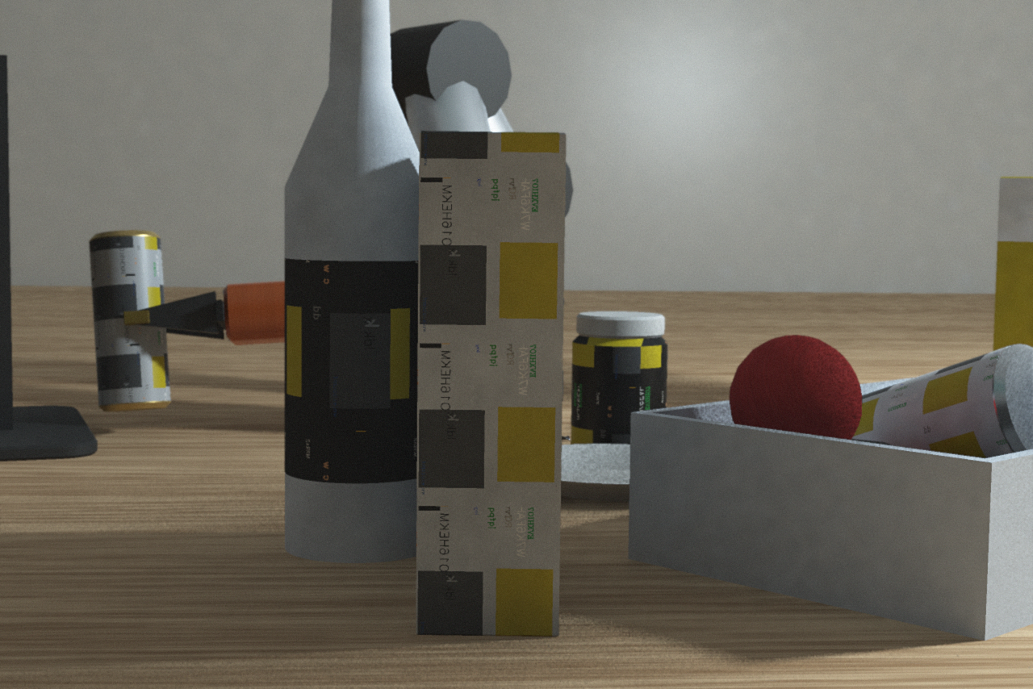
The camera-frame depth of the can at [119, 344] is 46.1 in.
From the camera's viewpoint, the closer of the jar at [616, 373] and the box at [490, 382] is the box.
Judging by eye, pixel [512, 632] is 25.8 in from the camera.
